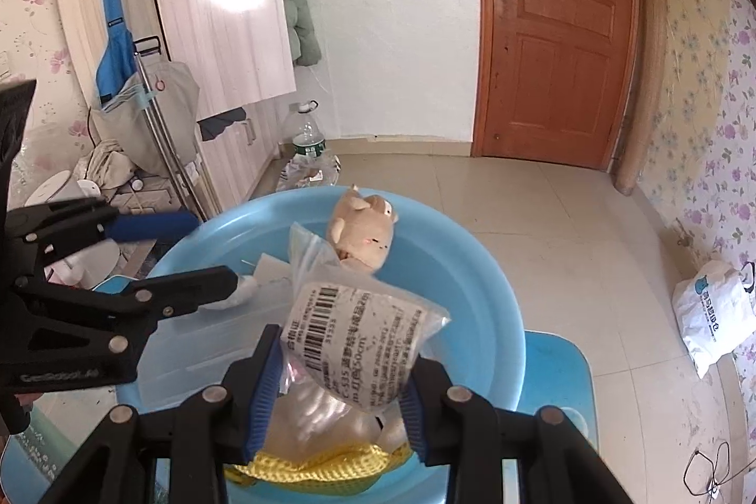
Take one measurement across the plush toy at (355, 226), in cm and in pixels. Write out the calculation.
Real size: about 4.5 cm
Edge pixels: (331, 217), (392, 241)
Size in pixels = sqrt((392 - 331)^2 + (241 - 217)^2) = 66 px
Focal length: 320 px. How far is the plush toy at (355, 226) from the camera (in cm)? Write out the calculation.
Distance = focal length * real size / size in pixels = 320 * 4.5 / 66 = 21.8 cm
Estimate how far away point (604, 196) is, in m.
1.20
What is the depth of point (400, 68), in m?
1.26
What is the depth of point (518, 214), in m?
1.17
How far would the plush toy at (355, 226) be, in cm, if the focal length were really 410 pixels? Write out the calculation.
Distance = focal length * real size / size in pixels = 410 * 4.5 / 66 = 28.0 cm
